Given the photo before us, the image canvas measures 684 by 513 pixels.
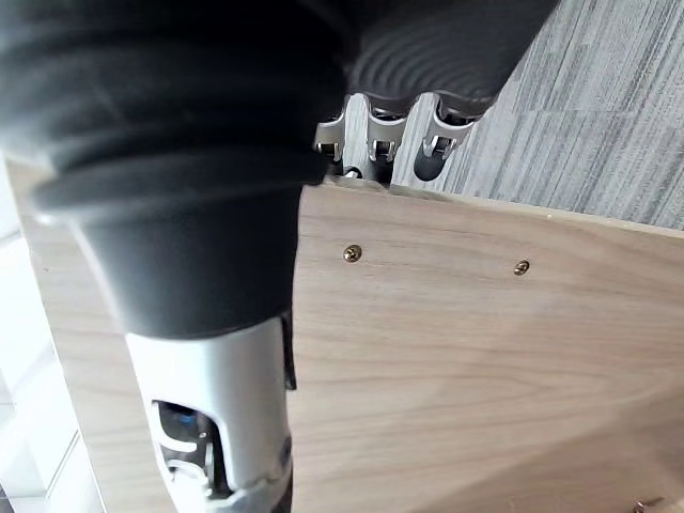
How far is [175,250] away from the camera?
5.3 cm

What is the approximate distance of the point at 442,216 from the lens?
0.17m

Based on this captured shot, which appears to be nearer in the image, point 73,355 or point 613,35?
point 73,355

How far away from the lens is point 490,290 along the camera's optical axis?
0.20 metres

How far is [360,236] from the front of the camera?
0.17 metres

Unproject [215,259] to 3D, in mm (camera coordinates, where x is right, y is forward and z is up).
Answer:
(-20, 55, 2)

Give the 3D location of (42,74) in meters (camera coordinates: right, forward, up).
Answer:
(-0.045, 0.047, 0.030)

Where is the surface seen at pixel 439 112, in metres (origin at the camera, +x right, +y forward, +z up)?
(0.038, 0.115, 0.057)

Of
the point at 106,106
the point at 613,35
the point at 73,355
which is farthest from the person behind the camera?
the point at 613,35

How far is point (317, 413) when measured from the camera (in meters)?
0.22

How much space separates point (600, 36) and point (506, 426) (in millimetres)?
932

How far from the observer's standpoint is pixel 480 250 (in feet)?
0.61

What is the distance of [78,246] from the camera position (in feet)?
0.61

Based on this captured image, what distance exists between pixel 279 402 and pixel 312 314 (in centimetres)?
11.9

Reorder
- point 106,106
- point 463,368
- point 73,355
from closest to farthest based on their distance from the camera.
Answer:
point 106,106 < point 73,355 < point 463,368

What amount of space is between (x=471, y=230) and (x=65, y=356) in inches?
9.04

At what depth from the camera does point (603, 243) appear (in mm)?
215

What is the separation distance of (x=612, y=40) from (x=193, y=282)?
3.483 ft

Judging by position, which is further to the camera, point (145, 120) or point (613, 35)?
point (613, 35)

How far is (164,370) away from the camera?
61 millimetres

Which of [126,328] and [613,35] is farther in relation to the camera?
[613,35]

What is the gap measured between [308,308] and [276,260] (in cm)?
12.6

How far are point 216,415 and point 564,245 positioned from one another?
0.23 metres
